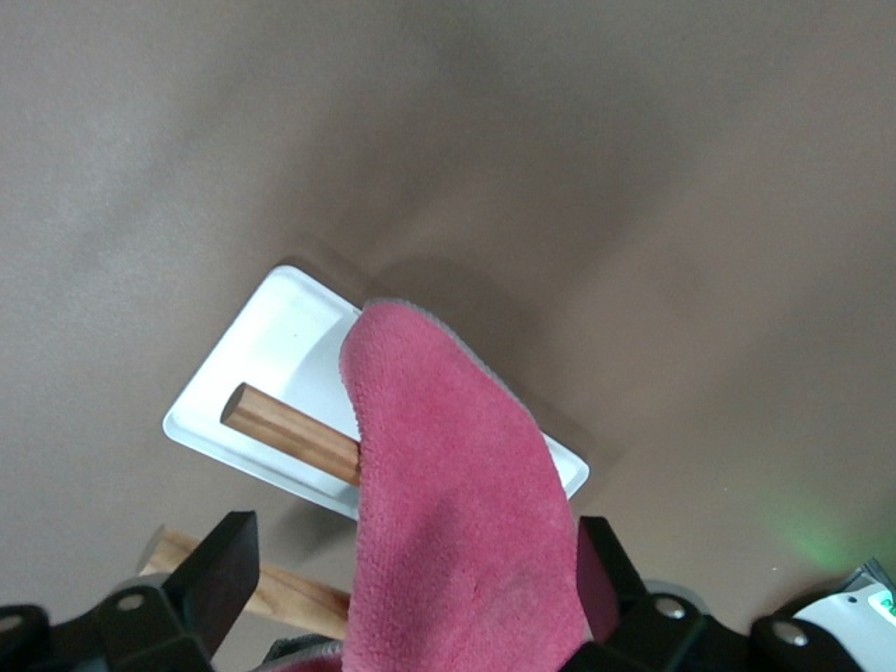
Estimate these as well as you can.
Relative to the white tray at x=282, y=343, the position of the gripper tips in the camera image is lower.
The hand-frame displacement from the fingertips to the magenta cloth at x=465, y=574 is 1.5 centimetres right, 2.4 centimetres down and 2.9 centimetres forward.
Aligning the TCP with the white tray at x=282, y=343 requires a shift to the left.
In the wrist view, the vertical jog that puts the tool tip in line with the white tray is 5.2 centimetres up.
